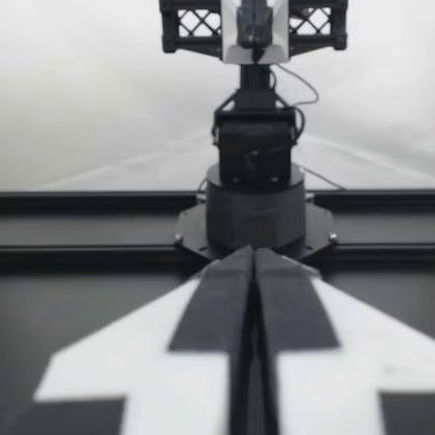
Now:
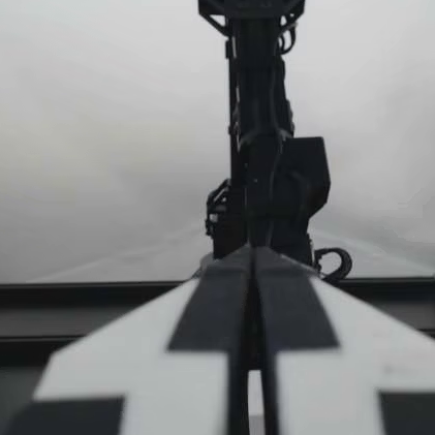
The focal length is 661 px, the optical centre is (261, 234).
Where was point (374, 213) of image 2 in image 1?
[385, 122]
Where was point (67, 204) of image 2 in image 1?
[69, 110]
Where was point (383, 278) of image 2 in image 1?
[392, 189]
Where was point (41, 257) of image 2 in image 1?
[45, 165]
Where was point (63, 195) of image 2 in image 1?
[64, 101]
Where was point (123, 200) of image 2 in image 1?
[126, 107]
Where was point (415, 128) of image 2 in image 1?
[432, 33]
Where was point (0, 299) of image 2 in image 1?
[4, 207]
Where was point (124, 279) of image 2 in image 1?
[129, 188]
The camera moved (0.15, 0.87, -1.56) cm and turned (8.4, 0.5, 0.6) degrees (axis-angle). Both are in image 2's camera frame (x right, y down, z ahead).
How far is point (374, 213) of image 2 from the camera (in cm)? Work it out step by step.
Same point in image 1: (385, 122)
Lens distortion: small
Without the rotation = (385, 122) rotated by (-8.4, -0.5, -0.6) degrees = (377, 219)
Shift in y = 219 − 213 = 6 px, too small to triangulate
Depth by eye ≈ 96.9 cm
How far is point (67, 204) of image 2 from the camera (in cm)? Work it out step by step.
Same point in image 1: (69, 110)
Lens distortion: small
Without the rotation = (69, 110) rotated by (-8.4, -0.5, -0.6) degrees = (65, 210)
Shift in y = 210 − 204 = 6 px, too small to triangulate
Depth by eye ≈ 95.1 cm
